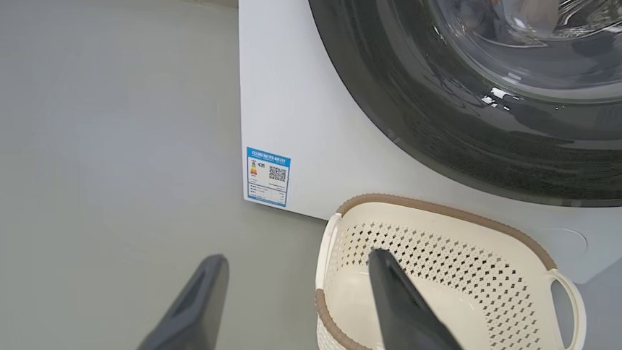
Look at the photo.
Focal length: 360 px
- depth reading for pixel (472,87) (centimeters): 34
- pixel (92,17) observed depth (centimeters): 85
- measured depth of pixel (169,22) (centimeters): 89
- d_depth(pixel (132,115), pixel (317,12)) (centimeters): 35
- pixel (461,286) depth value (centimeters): 50
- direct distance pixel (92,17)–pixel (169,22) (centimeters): 18
